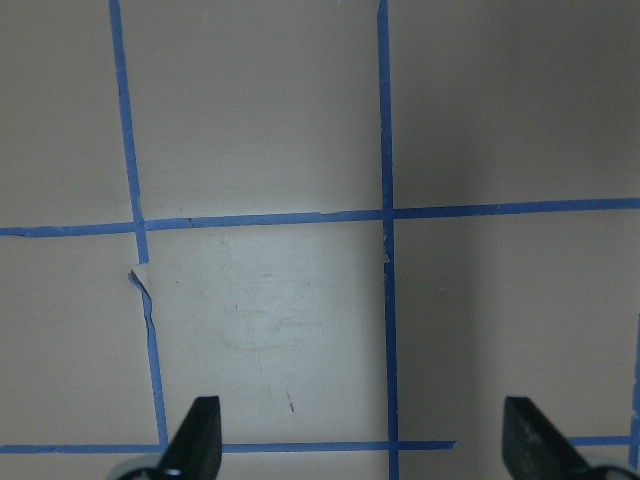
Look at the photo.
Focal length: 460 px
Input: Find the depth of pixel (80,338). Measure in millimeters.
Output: around 474mm
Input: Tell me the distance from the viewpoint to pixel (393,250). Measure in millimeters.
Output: around 443mm
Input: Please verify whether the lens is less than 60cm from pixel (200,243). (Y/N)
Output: Y
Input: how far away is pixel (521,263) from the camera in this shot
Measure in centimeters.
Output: around 44cm
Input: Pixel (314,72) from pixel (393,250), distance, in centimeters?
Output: around 18cm
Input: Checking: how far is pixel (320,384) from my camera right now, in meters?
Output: around 0.47m
